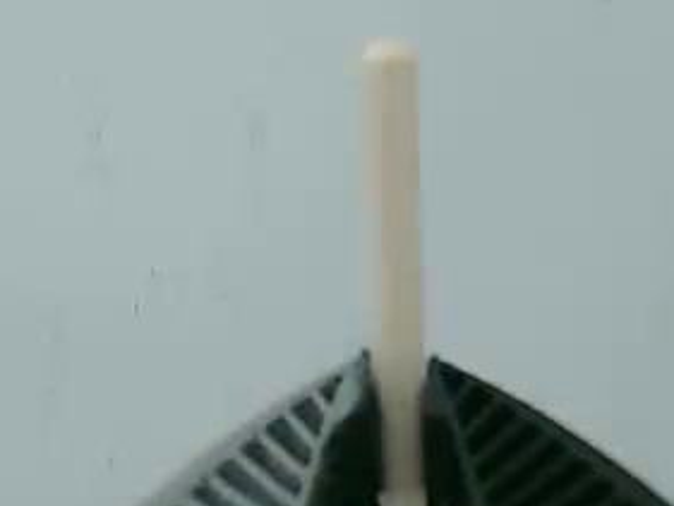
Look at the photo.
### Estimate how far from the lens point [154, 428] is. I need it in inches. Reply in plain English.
From the viewpoint of this photo, point [154, 428] is 15.8 in away.

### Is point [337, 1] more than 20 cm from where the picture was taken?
yes

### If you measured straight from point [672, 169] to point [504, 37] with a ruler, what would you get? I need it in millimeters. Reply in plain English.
Going straight from point [672, 169] to point [504, 37] covers 81 mm.

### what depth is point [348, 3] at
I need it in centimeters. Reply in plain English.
The estimated depth of point [348, 3] from the camera is 35.8 cm.

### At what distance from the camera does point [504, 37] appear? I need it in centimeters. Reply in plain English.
From the viewpoint of this photo, point [504, 37] is 36.5 cm away.

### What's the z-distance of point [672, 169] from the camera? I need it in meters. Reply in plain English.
Point [672, 169] sits 0.383 m from the camera.

